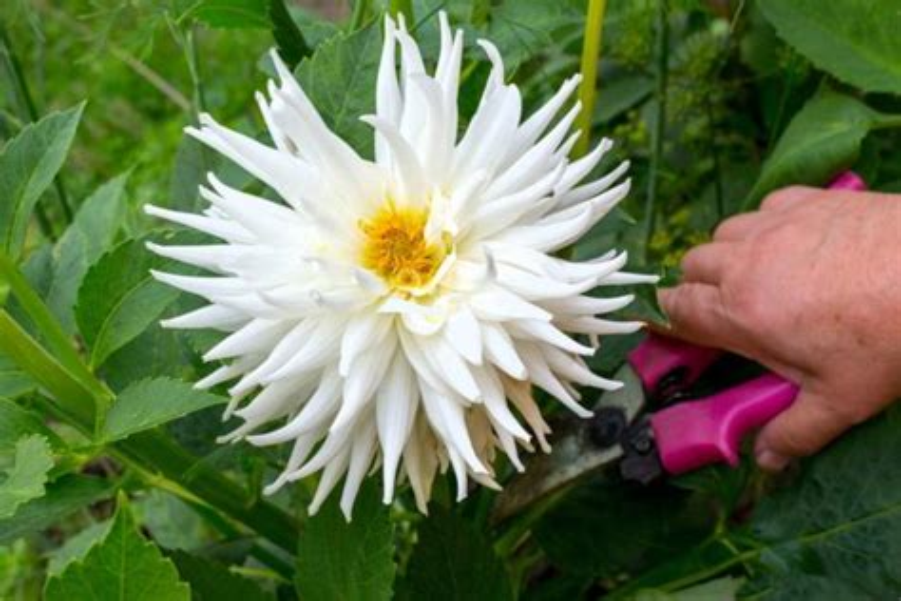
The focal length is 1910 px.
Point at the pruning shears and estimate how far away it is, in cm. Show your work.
Position in the image: (662, 426)
Edges: (495, 518), (863, 187)
Apparent span = √((863 − 495)² + (518 − 187)²) = 495 px
True span ≈ 20.7 cm
Distance from the camera = focal length × true span ÷ apparent span = 1910 × 20.7 ÷ 495 = 79.9 cm
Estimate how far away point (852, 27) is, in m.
0.831
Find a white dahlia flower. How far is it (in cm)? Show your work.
Position in the image: (402, 278)
Edges: (246, 438), (576, 77)
Apparent span = √((576 − 246)² + (438 − 77)²) = 489 px
True span ≈ 16.9 cm
Distance from the camera = focal length × true span ÷ apparent span = 1910 × 16.9 ÷ 489 = 66.0 cm
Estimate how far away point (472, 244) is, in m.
0.667
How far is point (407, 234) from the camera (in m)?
0.675
